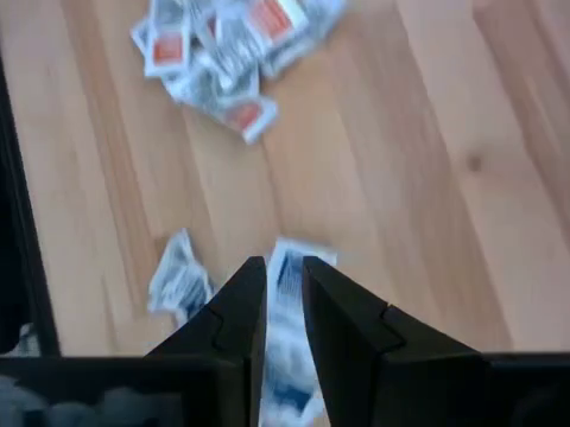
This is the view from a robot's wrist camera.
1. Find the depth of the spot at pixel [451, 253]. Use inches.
7.6 inches
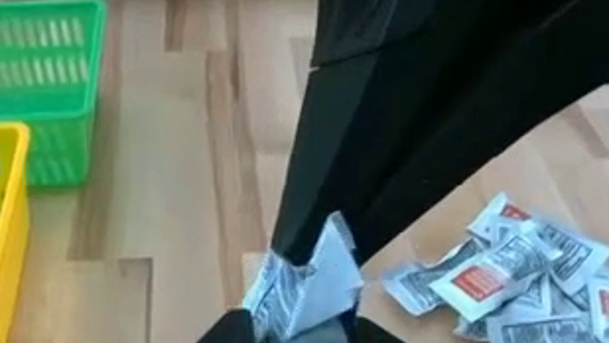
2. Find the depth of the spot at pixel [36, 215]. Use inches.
12.8 inches
